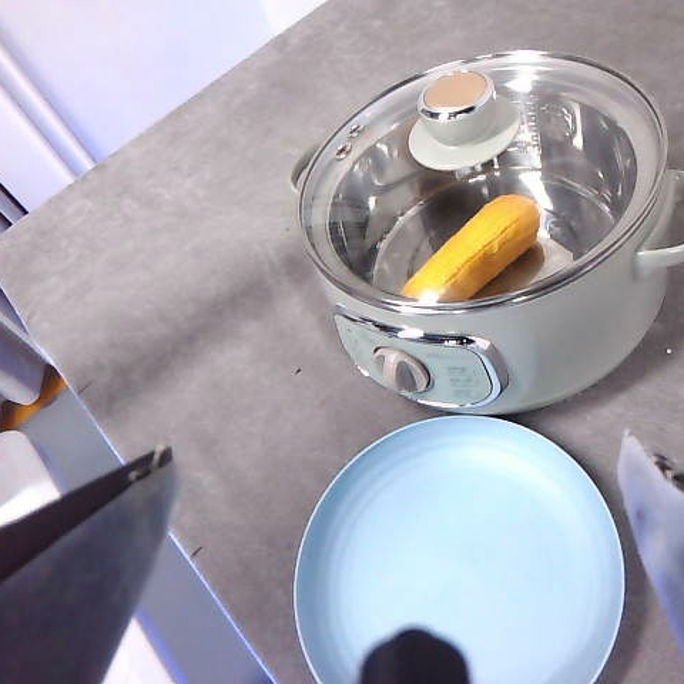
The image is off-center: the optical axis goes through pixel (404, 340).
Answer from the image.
Q: How far and in which direction is the corn from the gripper's fingertips? Give it as x, y, z in mm using camera axes x right, y down, z forward.
A: [67, -101, 320]
Q: Find the knob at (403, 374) in the camera frame (x right, y down, z forward) and report its coordinates in mm.
A: [-1, 21, 402]
Q: What is the 3D position of the lid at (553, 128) relative to the camera, given as x, y, z in mm with axes x right, y down, z forward?
A: [109, -154, 471]
